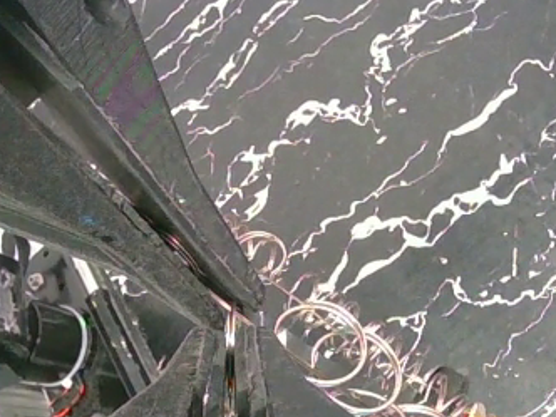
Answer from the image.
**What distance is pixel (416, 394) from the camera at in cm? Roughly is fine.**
Roughly 39 centimetres from the viewpoint.

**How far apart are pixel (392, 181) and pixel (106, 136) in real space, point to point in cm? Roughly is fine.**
Straight line: 34 centimetres.

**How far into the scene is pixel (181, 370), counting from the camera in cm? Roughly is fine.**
Its depth is about 11 centimetres.

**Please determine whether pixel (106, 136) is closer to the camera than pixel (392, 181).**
yes

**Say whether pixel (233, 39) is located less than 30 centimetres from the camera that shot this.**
no

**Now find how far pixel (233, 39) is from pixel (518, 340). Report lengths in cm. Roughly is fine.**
It comes to 33 centimetres.

